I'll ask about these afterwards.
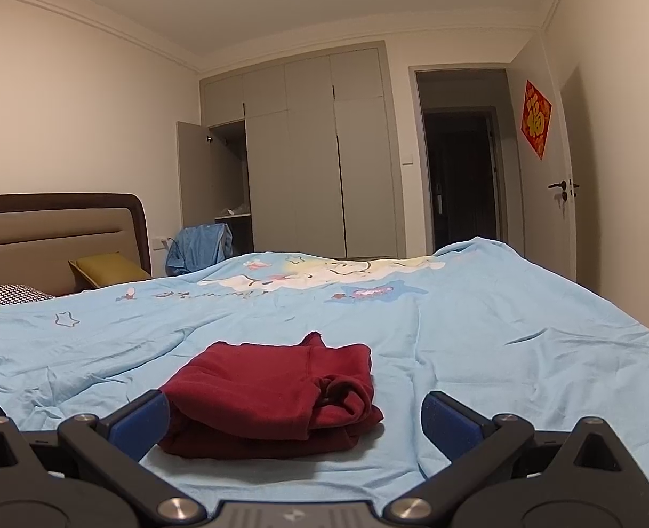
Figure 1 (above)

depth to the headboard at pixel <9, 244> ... 1.48 metres.
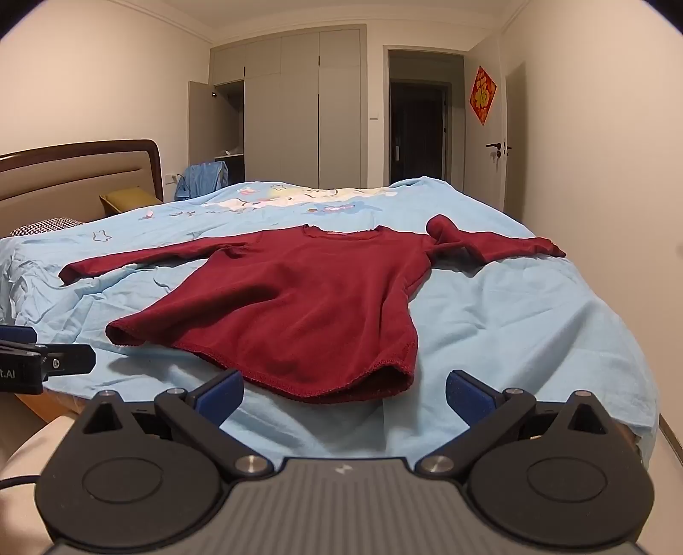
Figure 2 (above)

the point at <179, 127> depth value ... 2.55 metres.
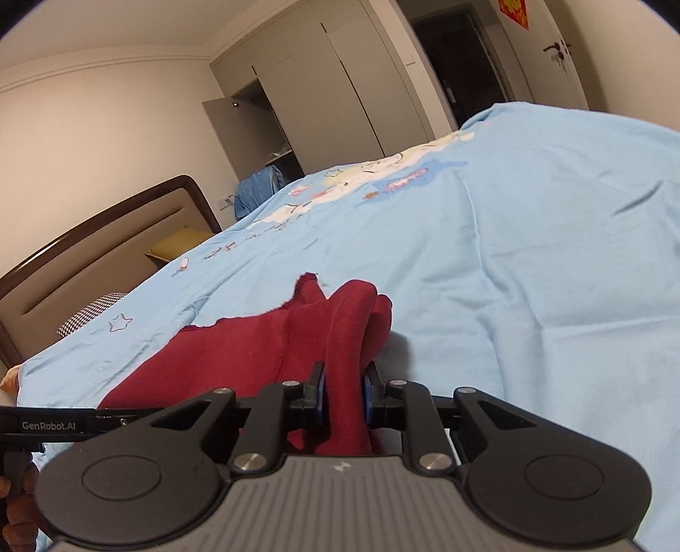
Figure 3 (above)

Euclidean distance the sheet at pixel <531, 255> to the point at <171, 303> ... 0.70 metres.
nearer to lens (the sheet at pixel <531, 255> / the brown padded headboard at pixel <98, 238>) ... The sheet.
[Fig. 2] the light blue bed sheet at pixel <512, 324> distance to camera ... 0.36 metres.
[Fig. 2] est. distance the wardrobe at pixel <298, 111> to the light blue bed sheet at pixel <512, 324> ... 3.17 metres.
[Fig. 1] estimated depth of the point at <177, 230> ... 3.16 metres.
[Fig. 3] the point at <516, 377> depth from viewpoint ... 0.15 metres.
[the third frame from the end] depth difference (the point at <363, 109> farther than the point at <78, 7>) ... 1.18 metres.
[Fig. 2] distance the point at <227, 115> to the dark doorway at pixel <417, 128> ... 2.63 metres.
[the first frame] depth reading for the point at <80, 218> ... 1.95 metres.
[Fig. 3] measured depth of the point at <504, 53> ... 2.55 metres.
